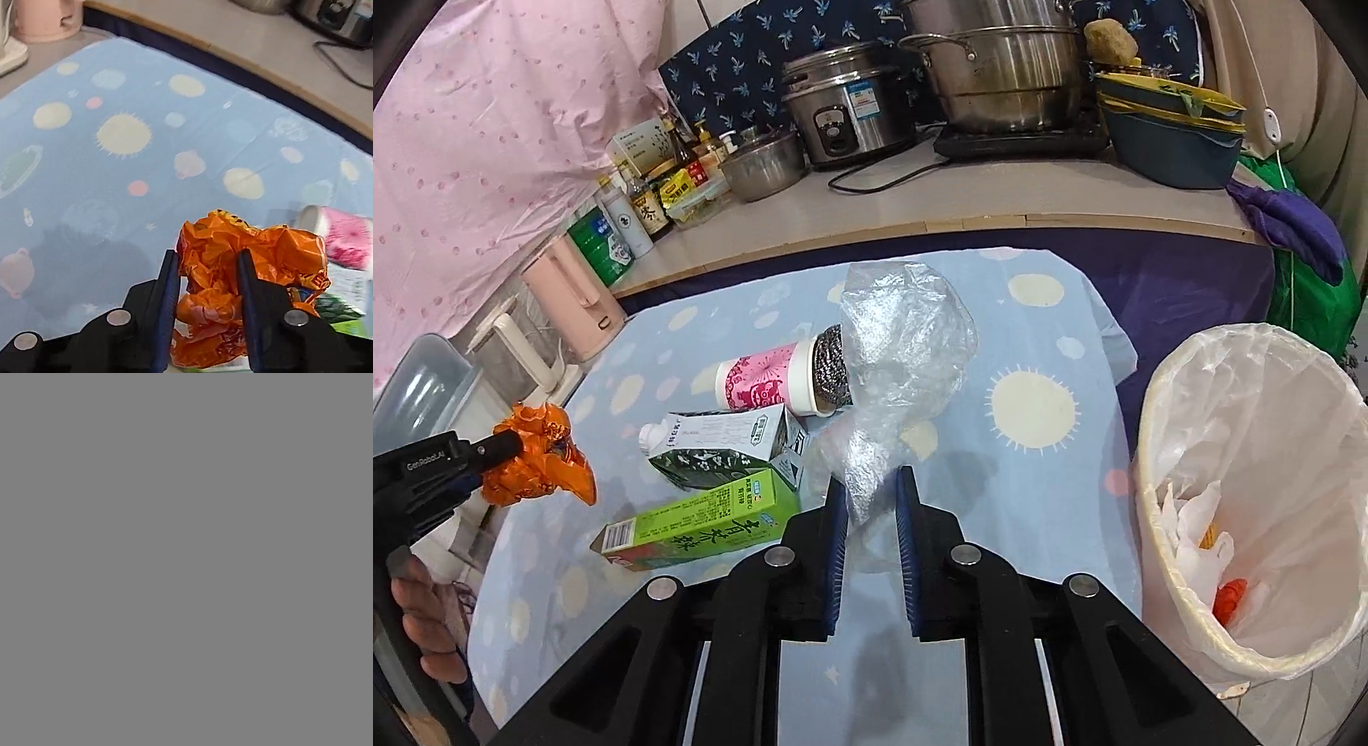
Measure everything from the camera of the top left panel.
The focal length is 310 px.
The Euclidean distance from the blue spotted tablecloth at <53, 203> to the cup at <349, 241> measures 278mm.
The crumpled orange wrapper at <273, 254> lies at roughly 126mm from the camera.
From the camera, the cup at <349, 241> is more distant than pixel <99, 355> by 195mm.
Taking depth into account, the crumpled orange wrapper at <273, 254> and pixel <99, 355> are 85mm apart.
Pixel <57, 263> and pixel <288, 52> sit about 523mm from each other.
